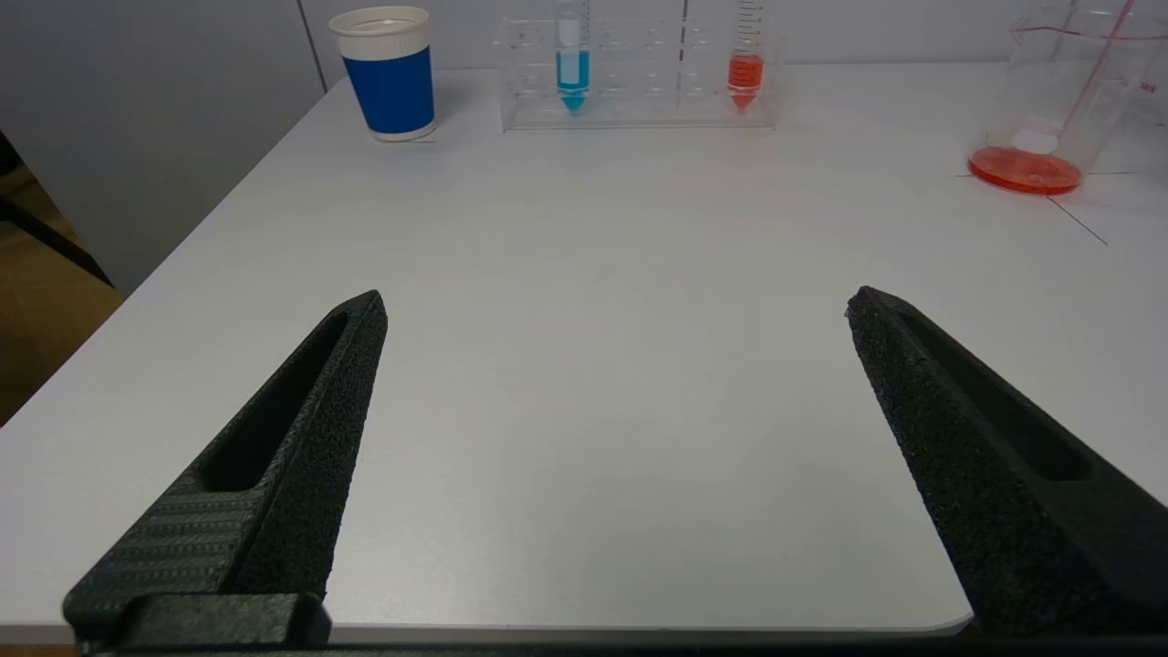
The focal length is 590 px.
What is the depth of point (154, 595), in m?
0.061
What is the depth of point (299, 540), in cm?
7.9
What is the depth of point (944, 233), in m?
0.389
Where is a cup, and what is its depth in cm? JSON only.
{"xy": [383, 33], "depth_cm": 44.3}
